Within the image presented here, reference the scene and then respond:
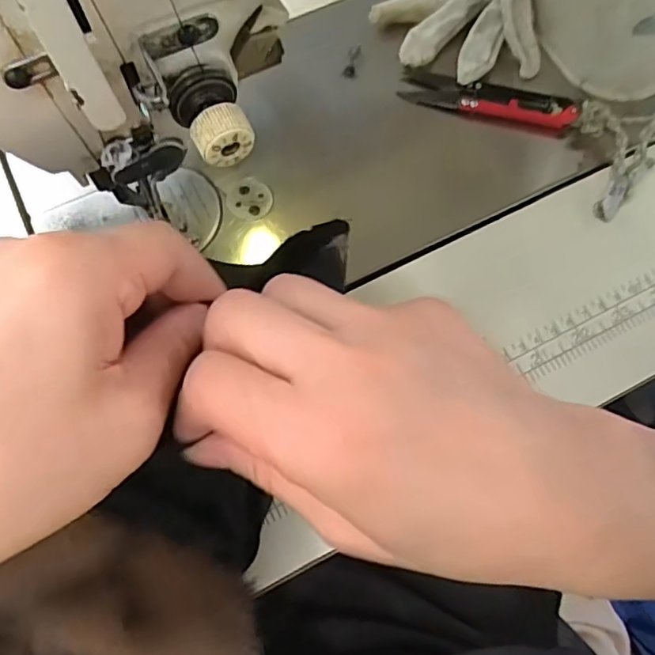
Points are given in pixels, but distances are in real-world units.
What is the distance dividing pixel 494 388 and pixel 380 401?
3.7cm

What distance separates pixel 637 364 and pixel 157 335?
0.324 metres

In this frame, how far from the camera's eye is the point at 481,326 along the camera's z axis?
316 millimetres

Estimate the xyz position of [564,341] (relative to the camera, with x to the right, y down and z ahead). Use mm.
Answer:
(126, 7, 311)

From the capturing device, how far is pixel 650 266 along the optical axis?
326 mm

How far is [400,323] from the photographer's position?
0.567 feet

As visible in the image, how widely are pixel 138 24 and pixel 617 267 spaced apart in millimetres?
270

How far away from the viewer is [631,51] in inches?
13.33

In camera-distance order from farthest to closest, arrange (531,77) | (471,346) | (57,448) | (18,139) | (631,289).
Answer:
(531,77), (631,289), (18,139), (471,346), (57,448)

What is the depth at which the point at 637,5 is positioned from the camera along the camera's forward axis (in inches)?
12.55

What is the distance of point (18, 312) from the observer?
14.0 cm

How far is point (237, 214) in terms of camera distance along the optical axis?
336mm

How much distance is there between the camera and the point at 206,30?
0.194 m

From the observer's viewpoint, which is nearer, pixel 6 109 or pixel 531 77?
pixel 6 109

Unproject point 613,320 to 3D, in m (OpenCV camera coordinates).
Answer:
(0.154, -0.004, 0.315)

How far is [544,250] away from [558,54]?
139mm

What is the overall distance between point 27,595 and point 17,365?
0.254 feet

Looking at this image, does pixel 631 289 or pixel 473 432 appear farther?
pixel 631 289

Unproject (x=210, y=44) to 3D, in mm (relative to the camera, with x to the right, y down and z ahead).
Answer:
(-40, -97, 201)

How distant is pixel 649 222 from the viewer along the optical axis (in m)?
0.335

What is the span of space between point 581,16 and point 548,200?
0.368ft

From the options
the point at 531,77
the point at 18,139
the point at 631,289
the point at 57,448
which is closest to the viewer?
the point at 57,448
